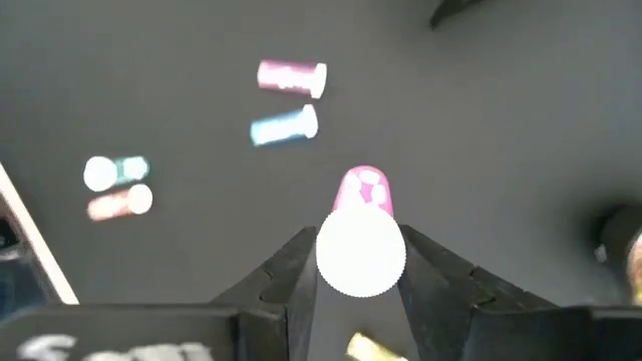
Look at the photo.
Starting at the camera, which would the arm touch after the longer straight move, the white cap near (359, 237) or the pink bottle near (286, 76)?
the pink bottle
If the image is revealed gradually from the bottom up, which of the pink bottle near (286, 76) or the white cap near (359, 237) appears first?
the white cap
